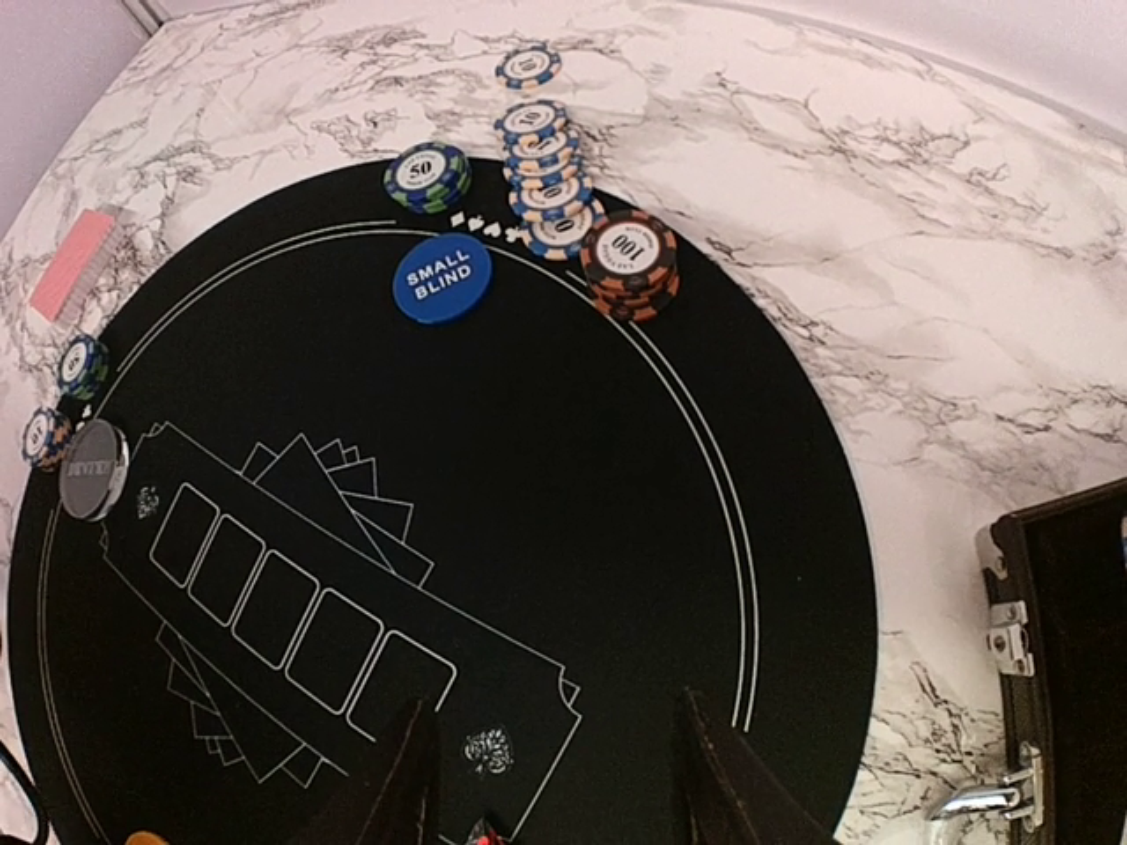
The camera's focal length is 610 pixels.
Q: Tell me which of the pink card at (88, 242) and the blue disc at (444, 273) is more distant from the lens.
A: The pink card.
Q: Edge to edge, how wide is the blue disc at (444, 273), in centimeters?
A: About 4.9 centimeters.
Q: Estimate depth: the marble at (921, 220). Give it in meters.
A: About 0.243 meters.
